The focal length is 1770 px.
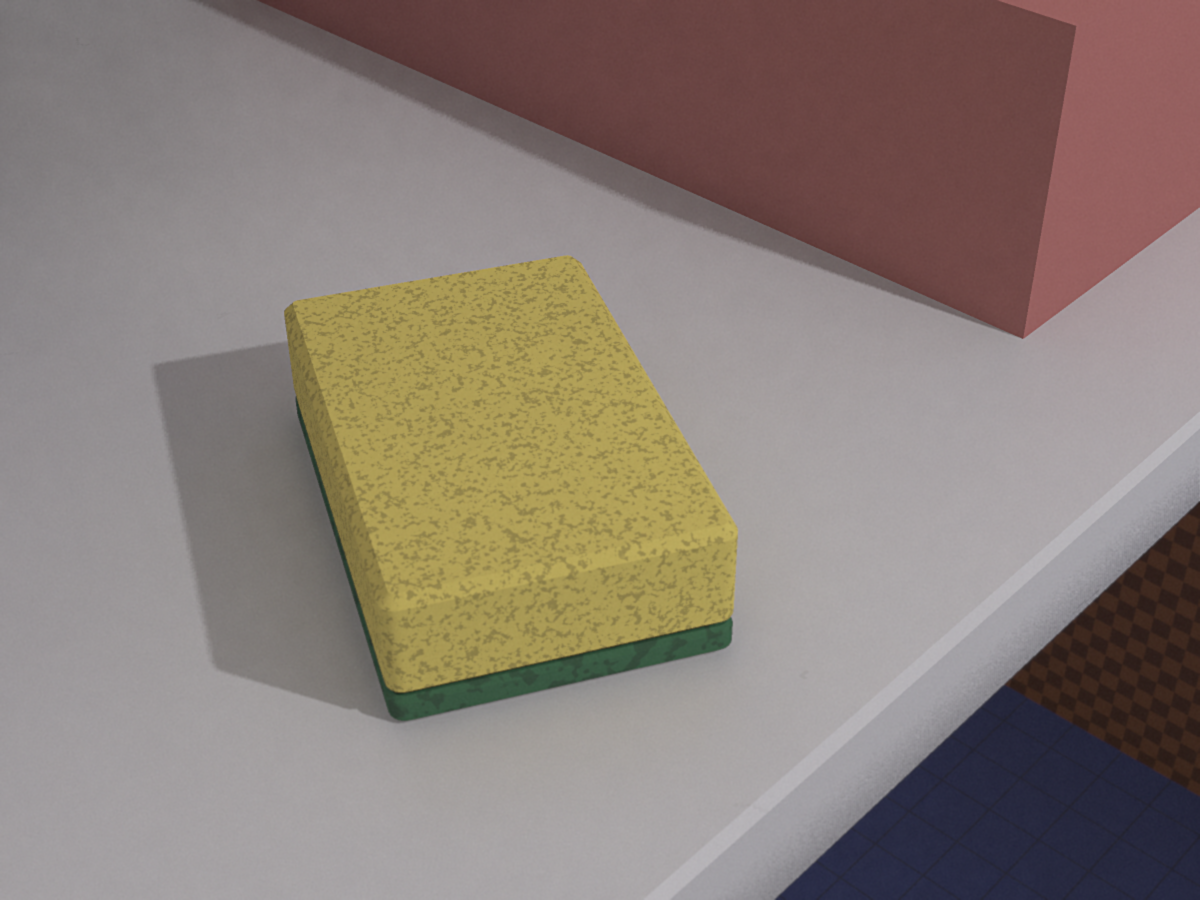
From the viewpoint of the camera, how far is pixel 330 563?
33.7cm

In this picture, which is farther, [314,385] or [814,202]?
[814,202]

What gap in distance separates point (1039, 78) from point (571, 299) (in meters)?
0.107

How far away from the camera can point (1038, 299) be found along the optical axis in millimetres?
395

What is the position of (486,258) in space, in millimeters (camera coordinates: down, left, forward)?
(-46, 27, 426)

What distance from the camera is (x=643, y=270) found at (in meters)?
0.422

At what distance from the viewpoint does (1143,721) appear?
1.216 m

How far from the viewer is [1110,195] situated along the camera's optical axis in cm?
40.0

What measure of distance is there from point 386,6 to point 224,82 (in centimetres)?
5.1

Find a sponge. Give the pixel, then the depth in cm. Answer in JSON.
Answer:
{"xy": [505, 486], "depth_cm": 31.0}

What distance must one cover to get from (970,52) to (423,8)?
0.180 metres

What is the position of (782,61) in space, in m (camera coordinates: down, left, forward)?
(-0.090, -0.042, 0.410)

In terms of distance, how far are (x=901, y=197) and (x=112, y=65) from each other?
0.796 feet

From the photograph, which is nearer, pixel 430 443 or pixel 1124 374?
pixel 430 443

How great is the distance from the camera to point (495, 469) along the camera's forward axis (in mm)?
314

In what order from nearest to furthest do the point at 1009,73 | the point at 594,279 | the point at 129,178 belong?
the point at 1009,73 → the point at 594,279 → the point at 129,178

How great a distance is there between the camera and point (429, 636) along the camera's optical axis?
11.54 inches

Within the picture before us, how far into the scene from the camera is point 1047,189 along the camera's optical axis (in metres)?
0.375
